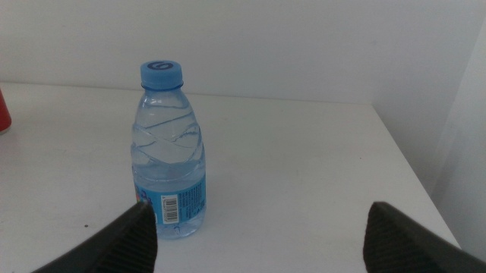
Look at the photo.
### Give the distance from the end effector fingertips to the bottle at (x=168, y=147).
Around 183 mm.

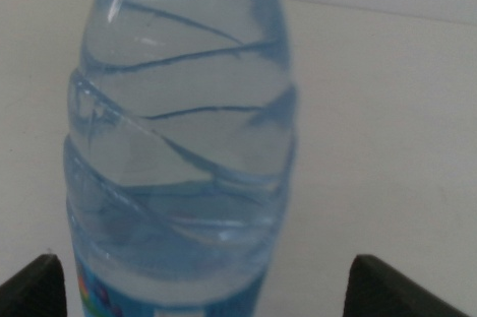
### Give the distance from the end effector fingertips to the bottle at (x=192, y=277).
Around 92 mm.

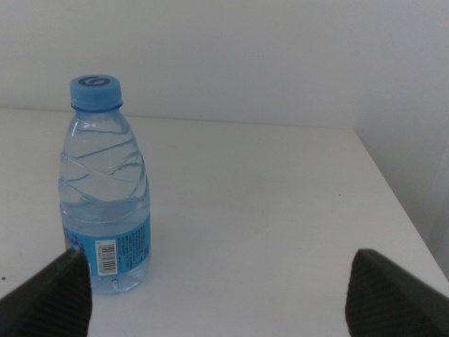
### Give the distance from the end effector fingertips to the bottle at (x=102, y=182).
Around 184 mm.

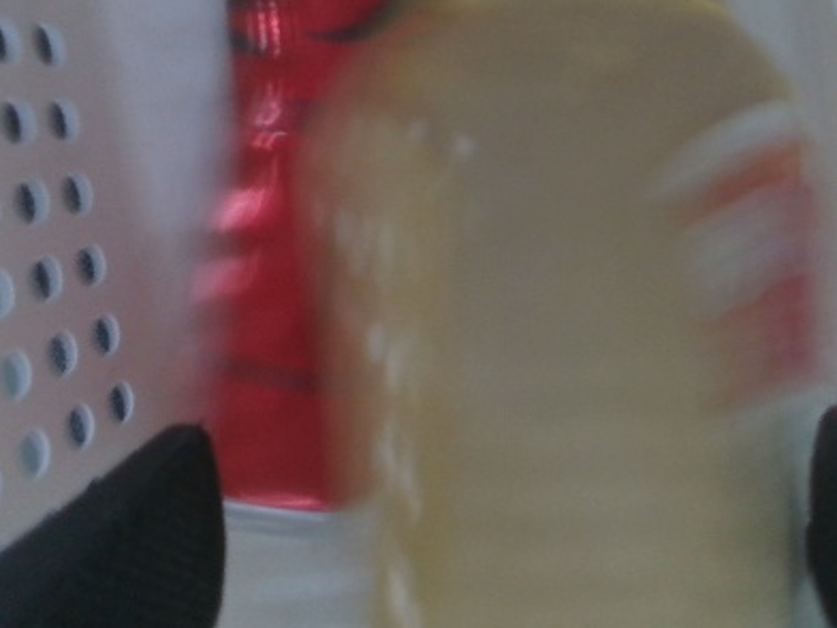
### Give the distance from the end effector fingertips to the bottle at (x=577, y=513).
Around 85 mm.

